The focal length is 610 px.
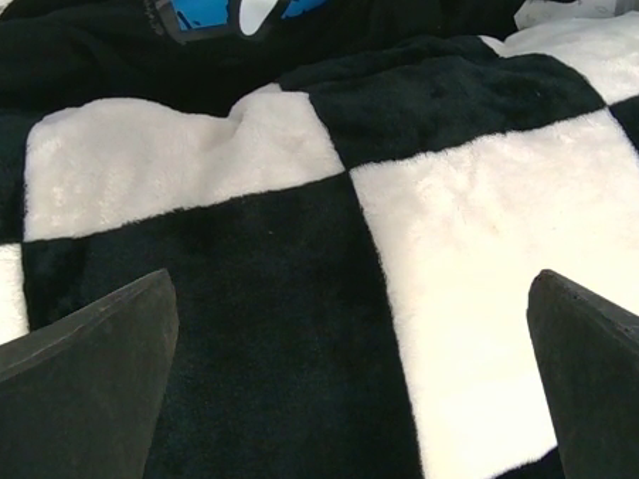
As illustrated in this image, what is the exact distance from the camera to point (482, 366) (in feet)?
0.887

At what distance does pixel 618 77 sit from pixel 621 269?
0.111 meters

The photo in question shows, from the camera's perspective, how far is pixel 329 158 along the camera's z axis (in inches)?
11.06

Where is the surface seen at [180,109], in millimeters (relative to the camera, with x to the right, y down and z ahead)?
(-80, -76, 359)

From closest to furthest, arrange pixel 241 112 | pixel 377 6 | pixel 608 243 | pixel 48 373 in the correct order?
pixel 48 373, pixel 608 243, pixel 241 112, pixel 377 6

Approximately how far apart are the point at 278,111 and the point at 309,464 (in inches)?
6.41

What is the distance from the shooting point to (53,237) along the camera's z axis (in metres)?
0.268

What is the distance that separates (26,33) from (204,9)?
0.095 metres

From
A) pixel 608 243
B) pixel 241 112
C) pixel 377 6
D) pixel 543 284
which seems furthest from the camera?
pixel 377 6

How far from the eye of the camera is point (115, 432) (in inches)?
4.56

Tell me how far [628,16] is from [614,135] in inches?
5.16

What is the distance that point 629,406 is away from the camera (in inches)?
3.65

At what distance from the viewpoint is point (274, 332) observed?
10.23 inches

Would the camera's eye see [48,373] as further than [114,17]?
No

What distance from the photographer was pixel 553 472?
0.290 m

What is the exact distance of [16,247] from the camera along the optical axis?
266 millimetres

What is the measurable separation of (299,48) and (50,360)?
0.319 metres

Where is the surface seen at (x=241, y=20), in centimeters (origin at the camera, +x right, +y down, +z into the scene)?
(-4.6, -12.9, 35.8)

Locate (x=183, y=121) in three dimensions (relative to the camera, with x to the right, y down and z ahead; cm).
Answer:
(-6.5, -5.7, 29.5)

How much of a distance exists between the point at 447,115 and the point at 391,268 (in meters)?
0.088

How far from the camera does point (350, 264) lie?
0.873 ft

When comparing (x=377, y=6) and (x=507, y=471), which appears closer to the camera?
(x=507, y=471)

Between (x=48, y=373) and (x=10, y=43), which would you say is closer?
(x=48, y=373)
